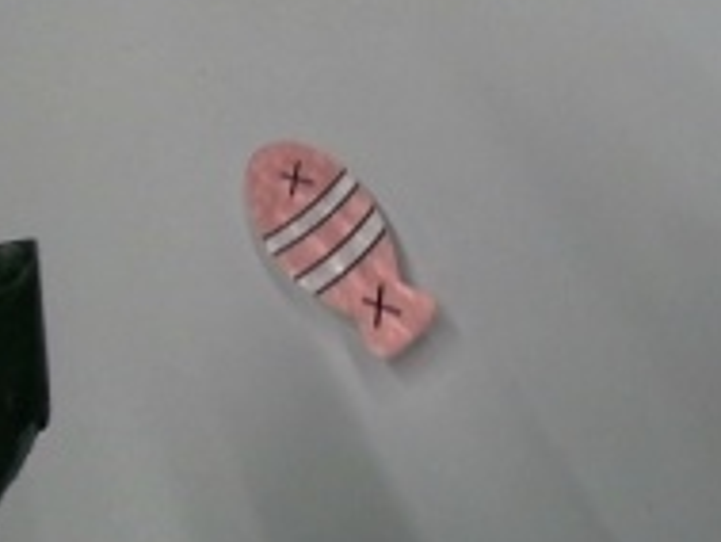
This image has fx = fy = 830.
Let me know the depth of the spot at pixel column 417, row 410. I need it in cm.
15.2
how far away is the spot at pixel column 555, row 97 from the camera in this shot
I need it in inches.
7.1
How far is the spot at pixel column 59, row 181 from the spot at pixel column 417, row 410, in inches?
3.8
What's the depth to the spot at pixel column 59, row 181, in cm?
18.4
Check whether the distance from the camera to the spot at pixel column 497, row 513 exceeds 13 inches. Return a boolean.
false
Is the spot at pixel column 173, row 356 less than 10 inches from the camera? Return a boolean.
true
